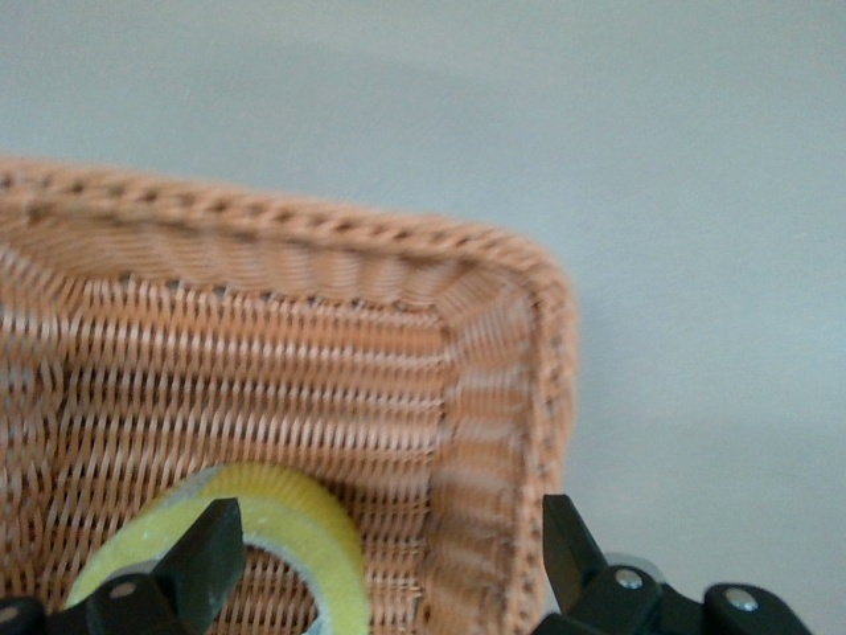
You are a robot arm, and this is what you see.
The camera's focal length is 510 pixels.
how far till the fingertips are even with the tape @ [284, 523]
3.0 cm.
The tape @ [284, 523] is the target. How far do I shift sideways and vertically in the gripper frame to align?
Left: 4.3 cm, down: 2.2 cm.
